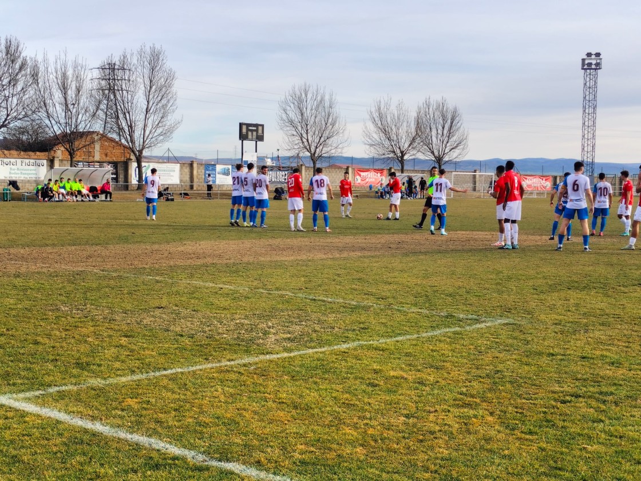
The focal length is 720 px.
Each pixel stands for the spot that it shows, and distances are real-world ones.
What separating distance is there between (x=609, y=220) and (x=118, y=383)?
28.9 m

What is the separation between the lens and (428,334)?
728 centimetres

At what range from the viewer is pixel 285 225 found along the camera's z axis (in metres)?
24.3

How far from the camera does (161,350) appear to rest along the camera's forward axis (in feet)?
21.4

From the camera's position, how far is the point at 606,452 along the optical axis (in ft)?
13.7

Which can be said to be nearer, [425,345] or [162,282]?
[425,345]

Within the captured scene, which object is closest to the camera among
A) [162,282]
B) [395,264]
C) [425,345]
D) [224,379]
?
[224,379]

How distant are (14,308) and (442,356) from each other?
201 inches

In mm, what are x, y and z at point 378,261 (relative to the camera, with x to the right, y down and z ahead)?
(1108, 414, 13867)

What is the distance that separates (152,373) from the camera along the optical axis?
5746mm

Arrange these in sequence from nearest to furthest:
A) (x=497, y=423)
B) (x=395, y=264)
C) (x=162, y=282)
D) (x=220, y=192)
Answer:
1. (x=497, y=423)
2. (x=162, y=282)
3. (x=395, y=264)
4. (x=220, y=192)

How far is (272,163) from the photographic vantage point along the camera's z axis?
226ft

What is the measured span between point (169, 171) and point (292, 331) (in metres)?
53.6

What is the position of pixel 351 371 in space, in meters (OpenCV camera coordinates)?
(0.25, 1.07, 5.84)

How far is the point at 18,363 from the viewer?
19.5 ft

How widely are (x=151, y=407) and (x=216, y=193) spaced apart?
175 ft

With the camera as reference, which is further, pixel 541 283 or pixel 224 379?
pixel 541 283

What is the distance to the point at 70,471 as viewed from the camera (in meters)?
3.87

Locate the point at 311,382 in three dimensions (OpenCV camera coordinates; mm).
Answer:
(-68, 1090, 5535)

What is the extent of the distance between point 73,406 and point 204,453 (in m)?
1.26

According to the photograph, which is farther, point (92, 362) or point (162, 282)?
point (162, 282)

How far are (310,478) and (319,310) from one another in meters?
4.77

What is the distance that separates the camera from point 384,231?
22516 mm
